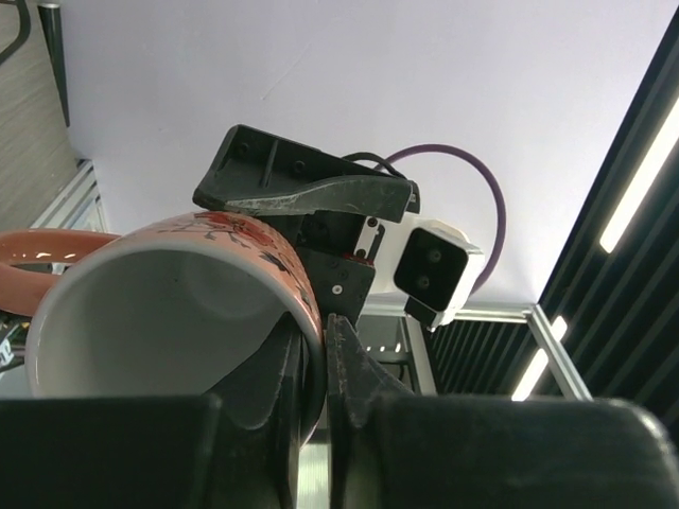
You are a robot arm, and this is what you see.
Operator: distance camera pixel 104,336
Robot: Roughly 14.9 cm from the viewpoint.
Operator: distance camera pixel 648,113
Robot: Roughly 249.4 cm from the viewpoint.
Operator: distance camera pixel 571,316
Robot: Roughly 292.6 cm from the viewpoint.
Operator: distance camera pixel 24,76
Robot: Roughly 58.5 cm from the viewpoint.
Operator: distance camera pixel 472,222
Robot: Roughly 92.4 cm from the viewpoint.
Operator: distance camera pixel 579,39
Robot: Roughly 72.6 cm from the viewpoint.
